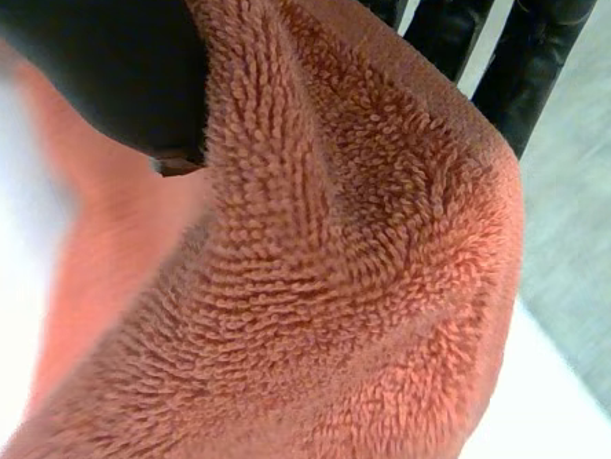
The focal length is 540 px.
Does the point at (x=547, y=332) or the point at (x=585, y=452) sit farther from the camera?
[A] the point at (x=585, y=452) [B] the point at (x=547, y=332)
B
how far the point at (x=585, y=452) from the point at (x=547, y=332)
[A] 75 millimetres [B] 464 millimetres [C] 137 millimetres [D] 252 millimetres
C
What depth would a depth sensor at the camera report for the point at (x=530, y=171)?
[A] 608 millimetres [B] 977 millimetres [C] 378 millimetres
A
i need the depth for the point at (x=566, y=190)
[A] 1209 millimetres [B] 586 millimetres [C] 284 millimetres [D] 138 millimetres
B
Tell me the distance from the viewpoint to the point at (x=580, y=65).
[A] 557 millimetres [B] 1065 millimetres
A
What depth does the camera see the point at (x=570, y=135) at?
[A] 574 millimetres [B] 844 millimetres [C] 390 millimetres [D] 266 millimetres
A
